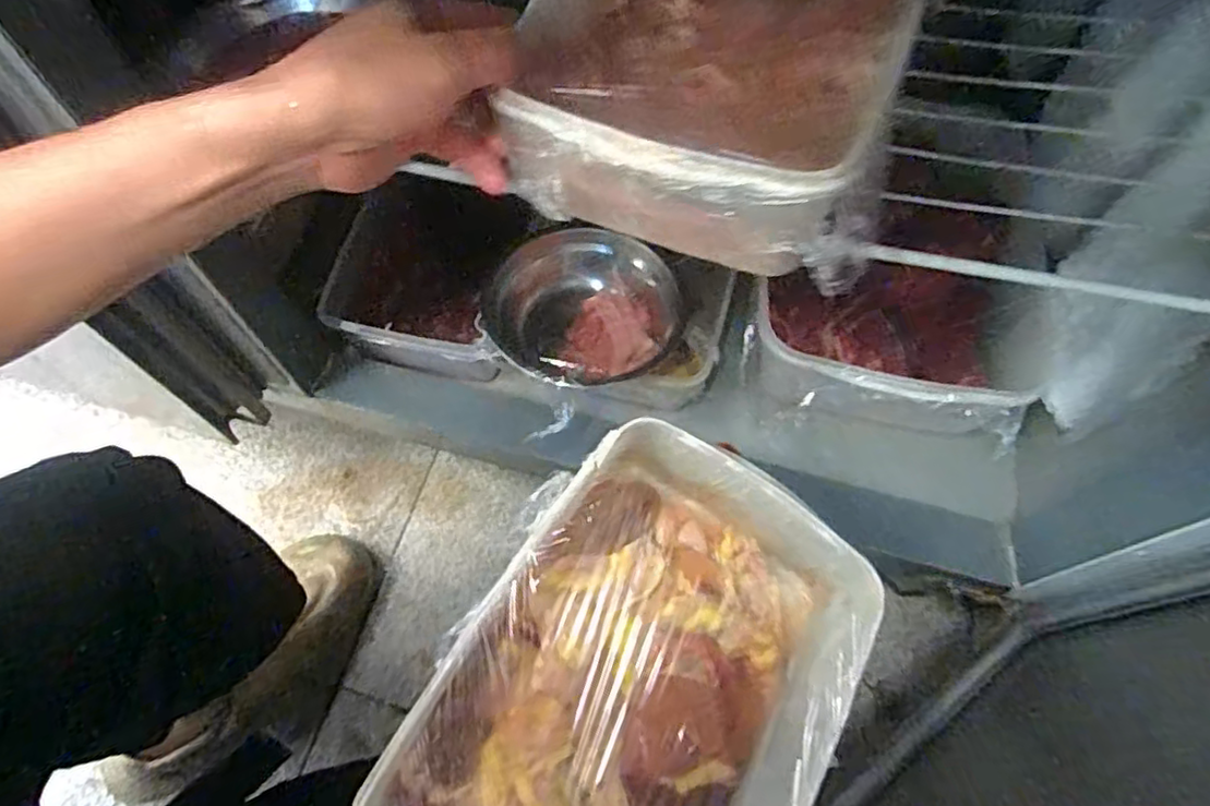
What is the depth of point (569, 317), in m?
0.567
